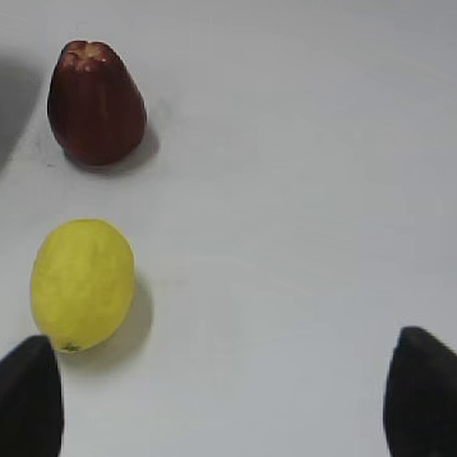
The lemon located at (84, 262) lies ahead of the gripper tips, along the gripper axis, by 20.6 cm.
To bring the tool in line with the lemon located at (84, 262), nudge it left.
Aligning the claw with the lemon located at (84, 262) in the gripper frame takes 7.3 cm left and 7.1 cm down.
